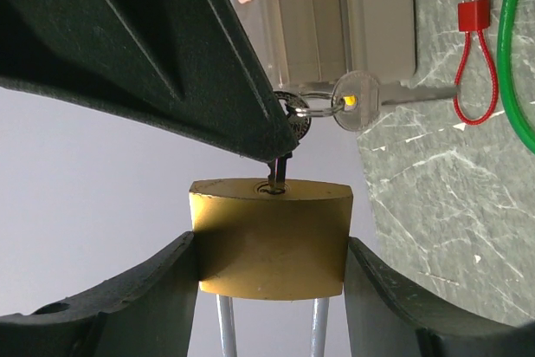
Query: If the brass padlock and the small key at (359, 89) swapped places, which way would the small key at (359, 89) have to move across the image, left or right?
Result: left
Query: Scanning upward from the bottom edge of the image, which of the small key at (359, 89) or the brass padlock do you hit last?
Result: the small key
Query: From the camera's view, does putting your hand on the right side of the brass padlock and pushing move the brass padlock toward the small key at (359, 89)?
Result: no
